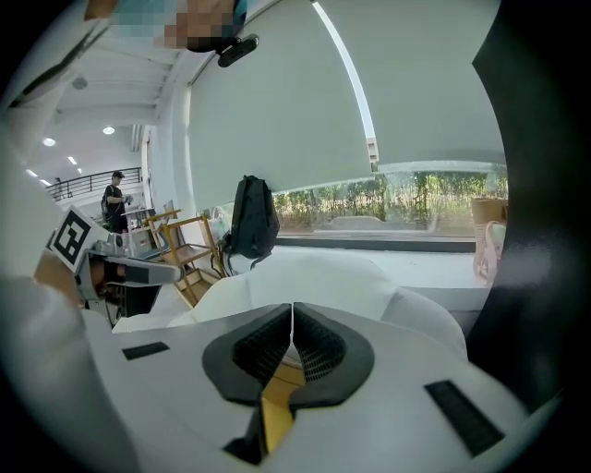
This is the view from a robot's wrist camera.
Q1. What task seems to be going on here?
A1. Unclear; the gripper jaws are closed or nearly so, perhaps between tasks.

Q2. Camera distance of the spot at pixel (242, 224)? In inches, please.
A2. Around 32.3 inches.

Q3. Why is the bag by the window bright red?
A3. It's actually black, not red.

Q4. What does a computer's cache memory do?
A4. It keeps frequently used data close to the processor so it can be reached faster.

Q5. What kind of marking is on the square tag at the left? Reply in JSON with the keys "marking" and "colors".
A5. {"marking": "blocky fiducial-style code", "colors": ["black", "white"]}

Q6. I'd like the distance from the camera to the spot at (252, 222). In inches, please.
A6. Around 30.8 inches.

